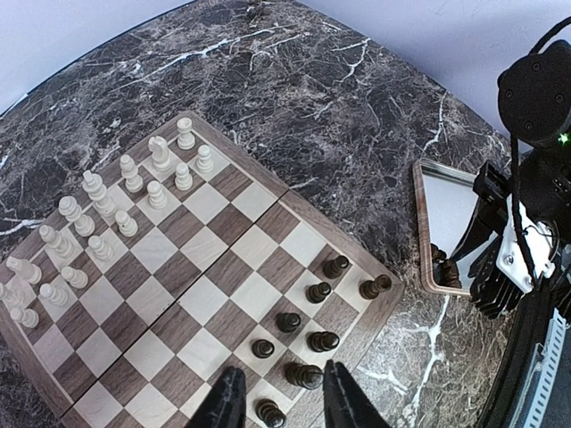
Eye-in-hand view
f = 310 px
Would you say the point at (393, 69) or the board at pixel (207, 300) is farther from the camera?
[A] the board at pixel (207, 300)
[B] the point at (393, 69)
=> [B] the point at (393, 69)
